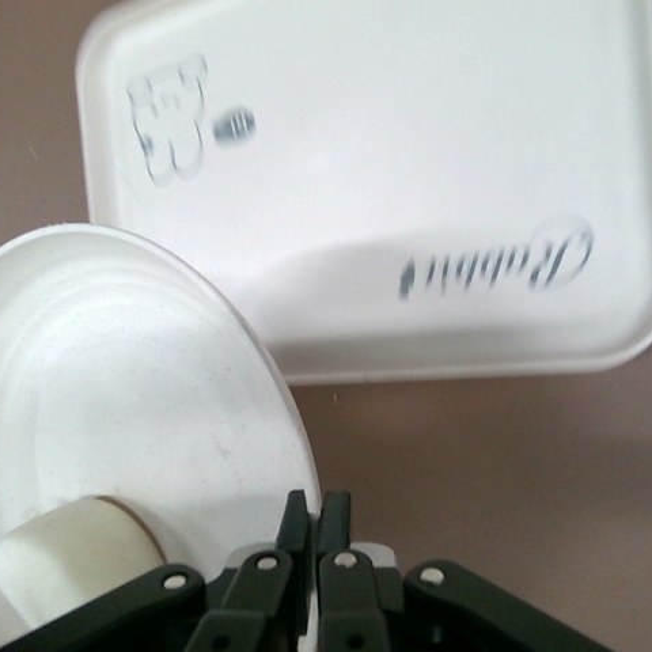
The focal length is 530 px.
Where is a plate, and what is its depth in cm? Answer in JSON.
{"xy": [106, 382], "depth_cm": 19.0}
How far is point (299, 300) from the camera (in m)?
0.27
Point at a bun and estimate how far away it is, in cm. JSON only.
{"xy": [65, 550], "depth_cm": 19.4}
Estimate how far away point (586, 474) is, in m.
0.23
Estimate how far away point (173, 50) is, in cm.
29.7
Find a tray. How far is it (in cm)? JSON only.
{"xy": [431, 178], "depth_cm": 24.2}
